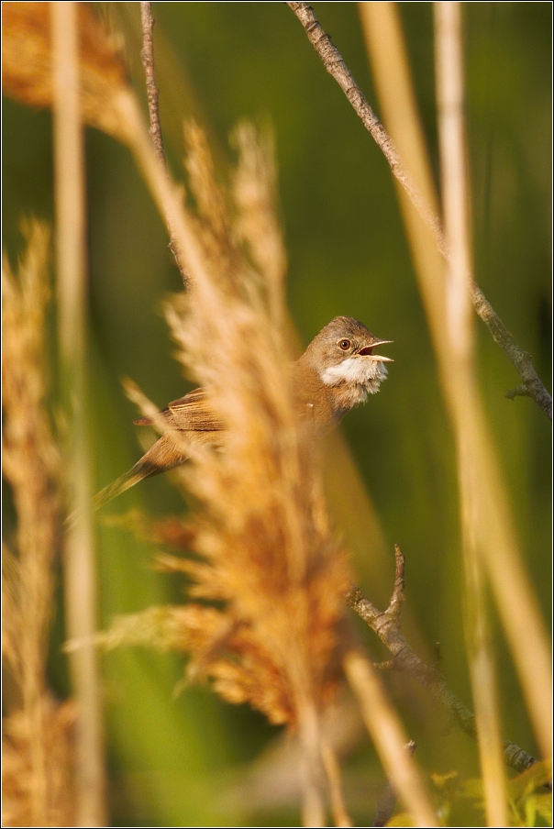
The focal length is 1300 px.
The thin branch at pixel x=418, y=666 is approximately 0.3 inches in width.
